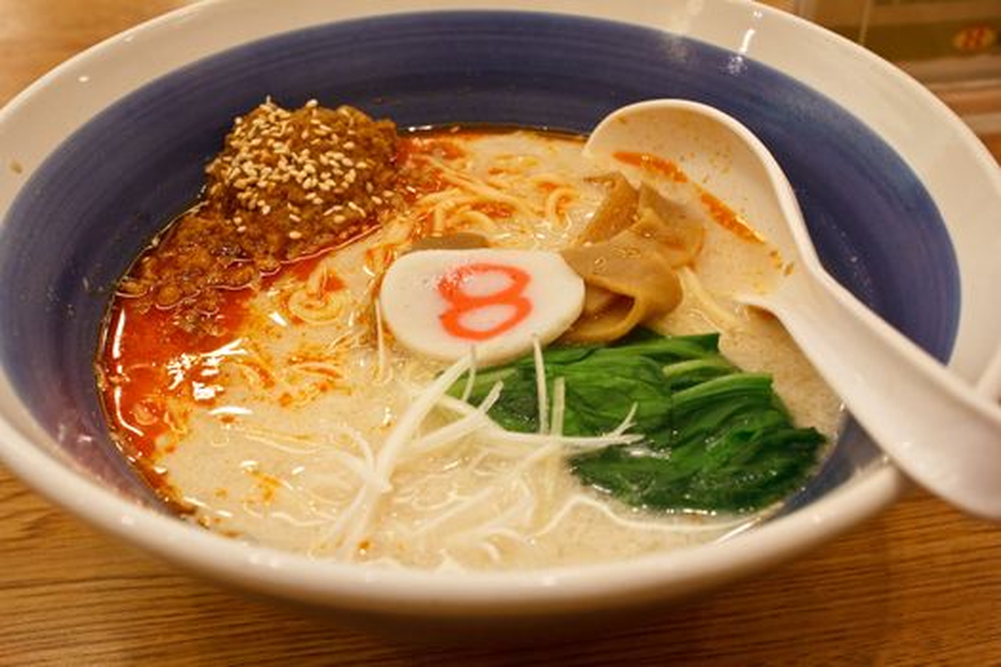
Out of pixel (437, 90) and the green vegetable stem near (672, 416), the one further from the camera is pixel (437, 90).
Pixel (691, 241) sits 35 cm from the camera.
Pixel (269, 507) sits 29 cm from the camera.
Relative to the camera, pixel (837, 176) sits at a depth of 33 cm.
